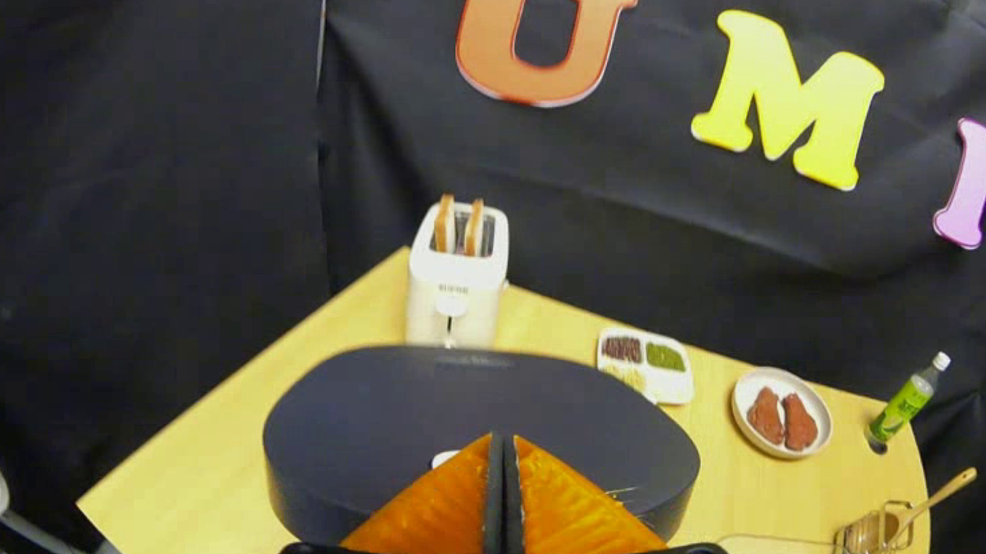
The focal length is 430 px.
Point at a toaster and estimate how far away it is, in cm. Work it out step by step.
Pixel: (454, 280)
Opposite edges: (409, 268), (505, 275)
Size in the image = √((505 - 409)² + (275 - 268)²) = 96 px
Actual size ≈ 11.4 cm
Depth = focal length × actual size / size in the image = 430 × 11.4 / 96 = 51.1 cm
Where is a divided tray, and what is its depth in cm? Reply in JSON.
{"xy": [645, 364], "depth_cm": 62.7}
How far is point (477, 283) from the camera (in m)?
0.489
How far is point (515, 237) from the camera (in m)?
0.839
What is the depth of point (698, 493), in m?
0.426
